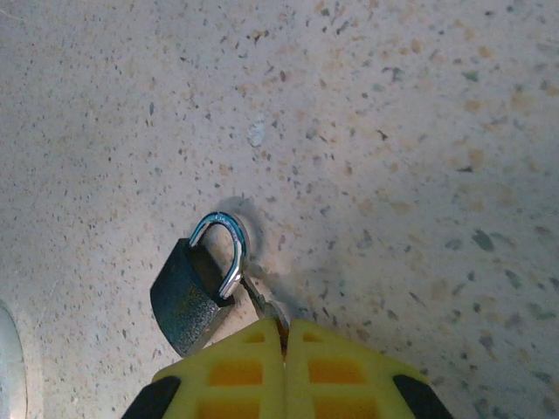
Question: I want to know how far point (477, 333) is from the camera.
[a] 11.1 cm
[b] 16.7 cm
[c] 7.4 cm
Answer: c

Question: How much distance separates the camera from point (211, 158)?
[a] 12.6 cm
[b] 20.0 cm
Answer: a

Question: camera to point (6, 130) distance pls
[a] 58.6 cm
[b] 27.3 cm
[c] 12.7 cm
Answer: b

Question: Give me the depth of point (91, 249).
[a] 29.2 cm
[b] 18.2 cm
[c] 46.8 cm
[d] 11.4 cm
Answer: b

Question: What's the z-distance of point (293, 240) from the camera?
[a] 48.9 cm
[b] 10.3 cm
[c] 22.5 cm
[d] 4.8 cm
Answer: b

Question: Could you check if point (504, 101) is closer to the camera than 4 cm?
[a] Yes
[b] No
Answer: b

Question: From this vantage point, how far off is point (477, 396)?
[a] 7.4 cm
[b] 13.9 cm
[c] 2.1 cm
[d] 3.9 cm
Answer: a

